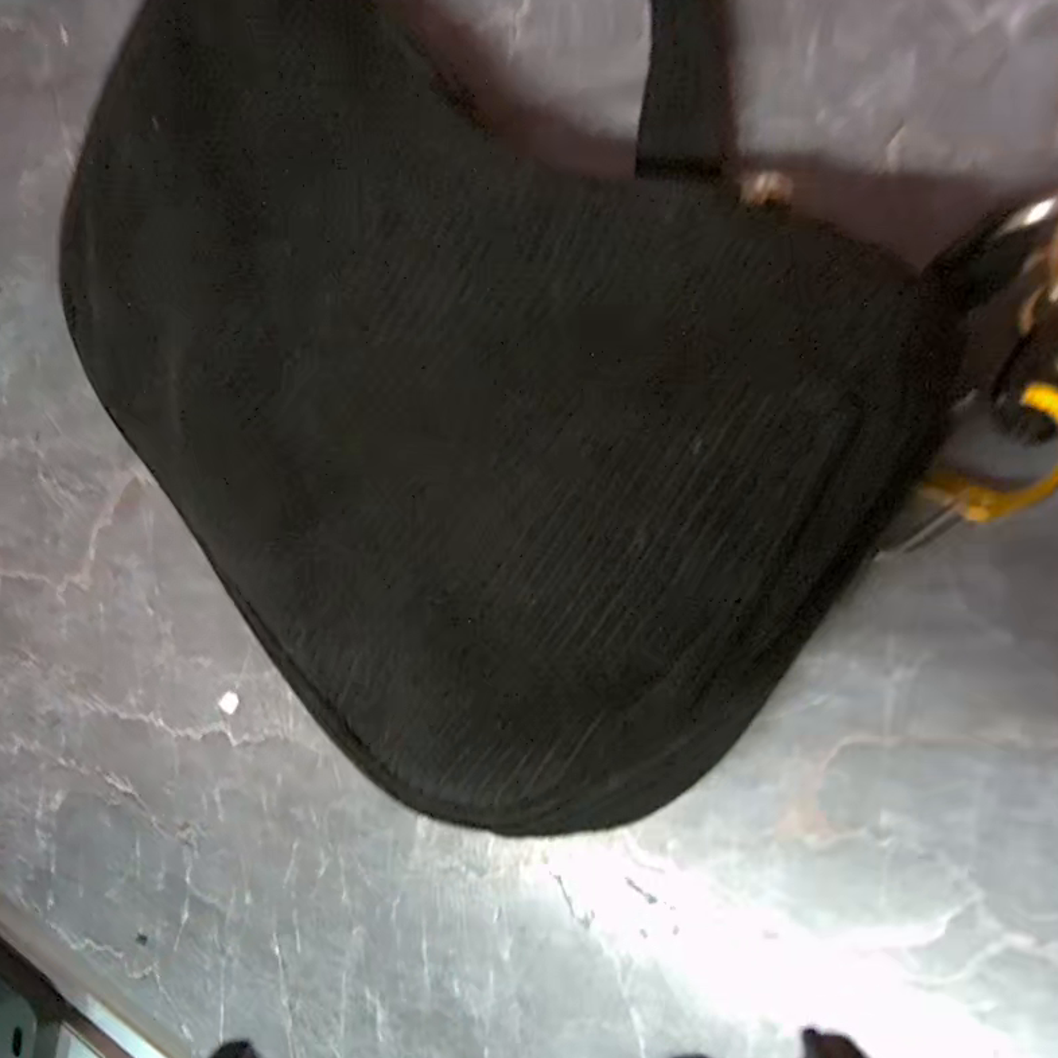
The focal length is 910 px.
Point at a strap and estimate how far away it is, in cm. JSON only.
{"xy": [684, 132], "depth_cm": 20.9}
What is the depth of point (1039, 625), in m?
0.181
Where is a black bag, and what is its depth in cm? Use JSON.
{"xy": [531, 423], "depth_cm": 19.7}
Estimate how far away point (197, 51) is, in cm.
25.7
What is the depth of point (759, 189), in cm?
20.9
